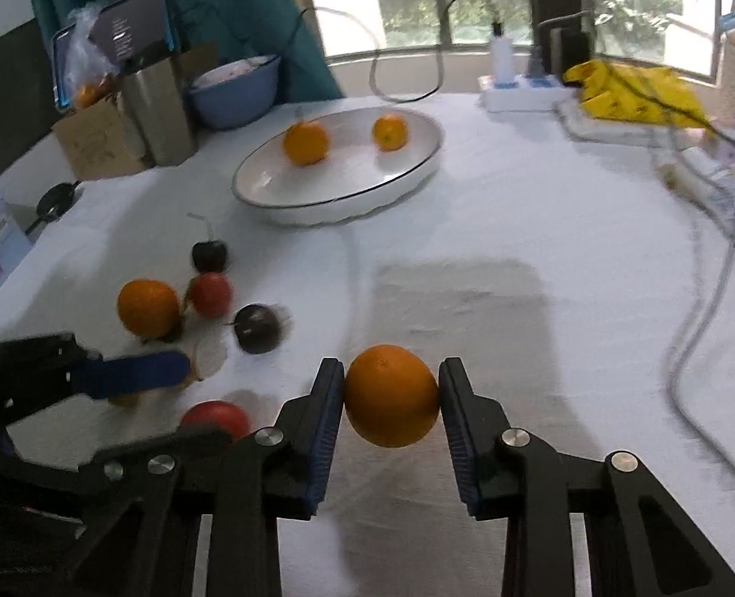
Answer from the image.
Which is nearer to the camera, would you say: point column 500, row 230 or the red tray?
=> There isn't a red tray in this view.
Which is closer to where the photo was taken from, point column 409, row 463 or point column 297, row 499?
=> Point column 297, row 499 is nearer the lens.
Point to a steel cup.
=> column 158, row 111
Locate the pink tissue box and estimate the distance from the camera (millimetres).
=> This photo doesn't show any pink tissue box.
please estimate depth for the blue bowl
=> Roughly 417 mm.
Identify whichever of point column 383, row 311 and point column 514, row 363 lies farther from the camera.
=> Point column 383, row 311, it's more distant.
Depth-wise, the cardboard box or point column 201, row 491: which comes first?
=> Point column 201, row 491, by the look of it.
